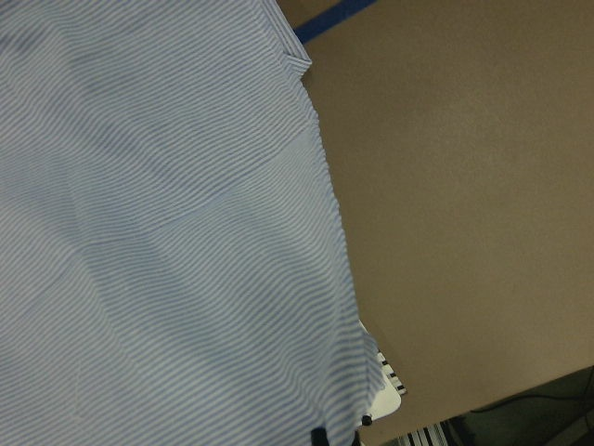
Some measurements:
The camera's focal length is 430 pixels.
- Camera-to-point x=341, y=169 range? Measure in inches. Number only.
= 11.7
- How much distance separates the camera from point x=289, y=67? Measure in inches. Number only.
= 10.3
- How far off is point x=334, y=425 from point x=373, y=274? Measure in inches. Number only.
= 8.0
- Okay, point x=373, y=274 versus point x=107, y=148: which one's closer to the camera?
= point x=107, y=148
